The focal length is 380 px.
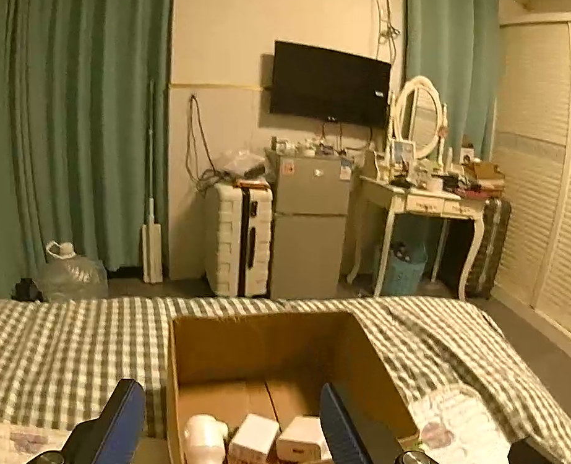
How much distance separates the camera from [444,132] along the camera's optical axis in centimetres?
226.6

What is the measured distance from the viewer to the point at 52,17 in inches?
62.67

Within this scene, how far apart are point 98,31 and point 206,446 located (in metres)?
2.137

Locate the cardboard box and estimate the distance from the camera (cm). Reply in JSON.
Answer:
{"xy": [381, 381], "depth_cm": 36.0}

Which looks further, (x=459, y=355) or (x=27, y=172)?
(x=27, y=172)

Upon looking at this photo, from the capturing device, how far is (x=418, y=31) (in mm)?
2094

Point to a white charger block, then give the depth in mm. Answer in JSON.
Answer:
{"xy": [255, 440], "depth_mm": 330}

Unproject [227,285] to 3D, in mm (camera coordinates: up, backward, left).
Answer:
(-265, -1870, 289)

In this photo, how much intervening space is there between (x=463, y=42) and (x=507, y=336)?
1.882 m

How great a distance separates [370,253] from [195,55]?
5.093 feet

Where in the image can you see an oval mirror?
(416, 115)

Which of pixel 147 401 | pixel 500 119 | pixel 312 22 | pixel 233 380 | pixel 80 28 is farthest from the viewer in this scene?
pixel 500 119

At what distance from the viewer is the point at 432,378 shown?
1.550ft

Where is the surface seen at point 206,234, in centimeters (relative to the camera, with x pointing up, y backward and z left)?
(-1.2, -201.1, 41.8)

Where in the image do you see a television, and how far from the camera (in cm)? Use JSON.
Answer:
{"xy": [330, 84], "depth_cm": 205.7}

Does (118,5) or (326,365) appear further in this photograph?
(118,5)

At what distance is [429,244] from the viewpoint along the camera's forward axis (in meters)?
2.491

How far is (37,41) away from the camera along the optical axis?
1596 mm

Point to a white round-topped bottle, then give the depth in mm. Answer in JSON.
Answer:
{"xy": [205, 440], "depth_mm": 307}

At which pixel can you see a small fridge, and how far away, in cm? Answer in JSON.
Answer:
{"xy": [310, 226], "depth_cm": 193.6}

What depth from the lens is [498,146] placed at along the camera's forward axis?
2388 millimetres

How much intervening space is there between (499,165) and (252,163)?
179.1 centimetres

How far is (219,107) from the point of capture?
6.585 feet
